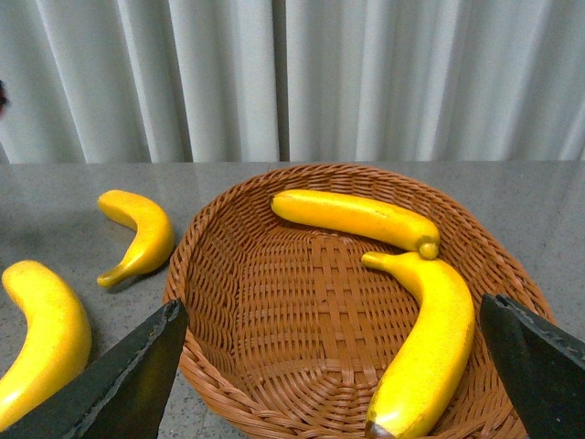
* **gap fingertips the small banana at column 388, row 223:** 268 mm
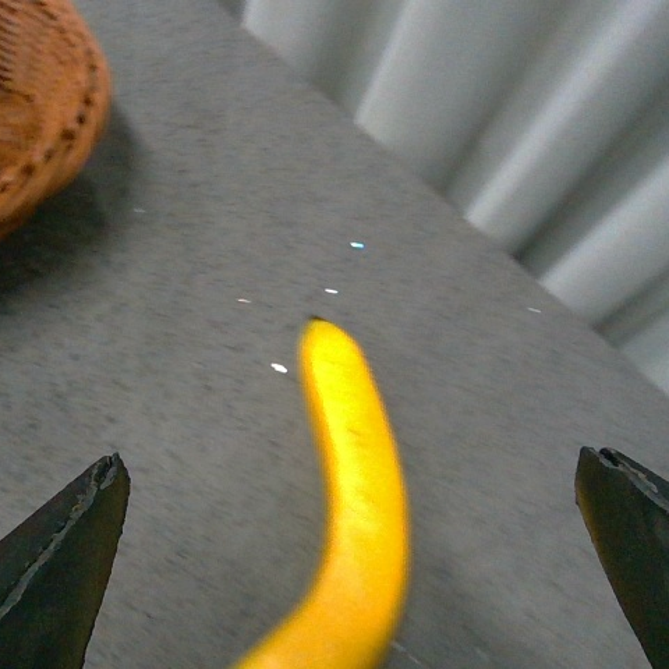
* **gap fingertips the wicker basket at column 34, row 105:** 318 mm
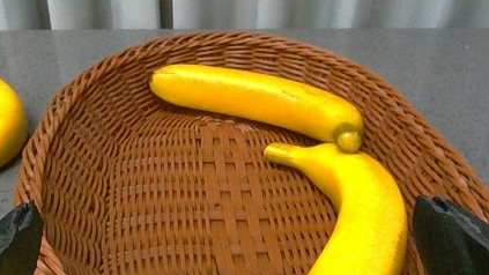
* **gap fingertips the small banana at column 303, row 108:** 266 mm
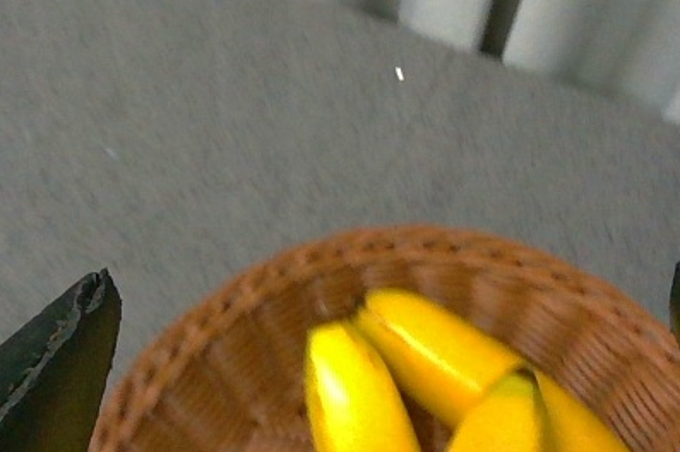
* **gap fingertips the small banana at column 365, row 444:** 176 mm
